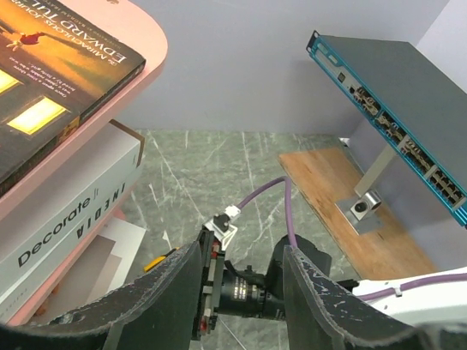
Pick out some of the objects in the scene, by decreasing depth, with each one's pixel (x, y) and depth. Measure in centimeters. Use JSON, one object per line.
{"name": "wooden board", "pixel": [324, 178], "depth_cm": 93.4}
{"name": "metal mounting bracket", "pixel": [359, 210], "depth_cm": 86.6}
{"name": "white box", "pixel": [105, 265], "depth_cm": 47.4}

